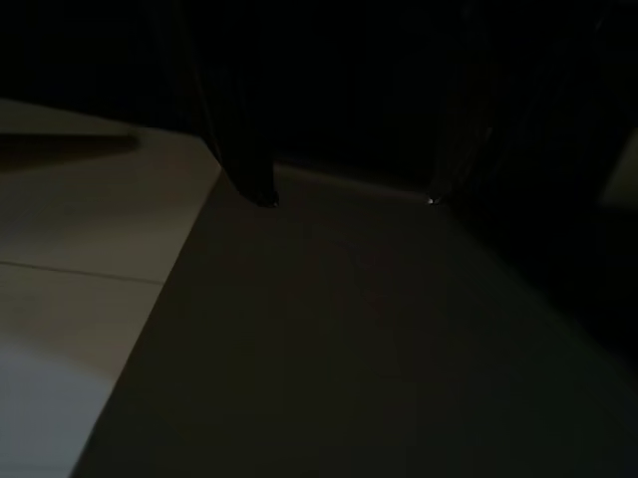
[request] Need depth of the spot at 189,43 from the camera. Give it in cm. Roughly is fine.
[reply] 6
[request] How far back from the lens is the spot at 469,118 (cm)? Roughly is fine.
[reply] 8
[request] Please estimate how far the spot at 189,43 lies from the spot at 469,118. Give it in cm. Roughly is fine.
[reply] 6
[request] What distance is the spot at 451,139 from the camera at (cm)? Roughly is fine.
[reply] 9
